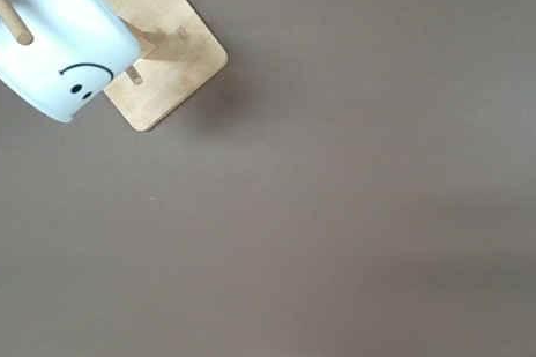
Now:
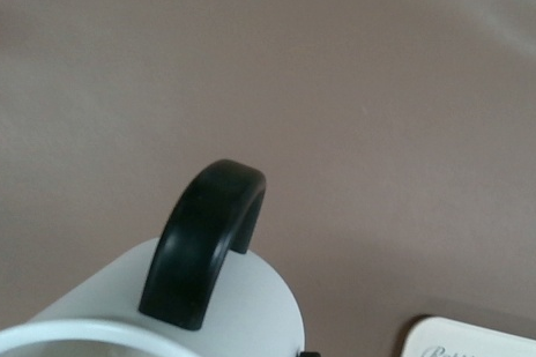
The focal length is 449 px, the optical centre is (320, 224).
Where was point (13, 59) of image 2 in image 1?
[263, 73]
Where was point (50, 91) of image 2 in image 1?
[289, 88]
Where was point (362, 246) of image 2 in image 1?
[534, 150]
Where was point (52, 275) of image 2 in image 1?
[314, 213]
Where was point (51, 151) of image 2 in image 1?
[298, 129]
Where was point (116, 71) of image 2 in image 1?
[328, 61]
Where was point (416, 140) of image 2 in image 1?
out of view
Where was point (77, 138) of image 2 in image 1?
[313, 115]
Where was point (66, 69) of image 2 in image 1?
[296, 70]
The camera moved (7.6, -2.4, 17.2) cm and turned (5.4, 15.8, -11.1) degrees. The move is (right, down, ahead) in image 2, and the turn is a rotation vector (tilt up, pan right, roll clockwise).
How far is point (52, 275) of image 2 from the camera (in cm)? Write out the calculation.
Same point in image 1: (314, 213)
Lens distortion: small
Corrected for the turn = (314, 213) rotated by (-5.4, -15.8, 11.1) degrees = (185, 242)
Shift in x = 185 - 52 = 133 px
Pixels from centre = 185 - 320 = -135 px
Depth = (focal length * move right - pixels from centre * move ahead) / shift = (449 * 7.6 - (-135) * 17.2) / 133 = (3412.4 - (-2322)) / 133 = 5734.4 / 133 = 43.1 cm
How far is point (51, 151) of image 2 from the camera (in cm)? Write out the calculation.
Same point in image 1: (298, 129)
Lens distortion: small
Corrected for the turn = (298, 129) rotated by (-5.4, -15.8, 11.1) degrees = (187, 154)
Shift in x = 187 - 51 = 136 px
Pixels from centre = 187 - 320 = -133 px
Depth = (focal length * move right - pixels from centre * move ahead) / shift = (449 * 7.6 - (-133) * 17.2) / 136 = (3412.4 - (-2287.6)) / 136 = 5700 / 136 = 41.9 cm
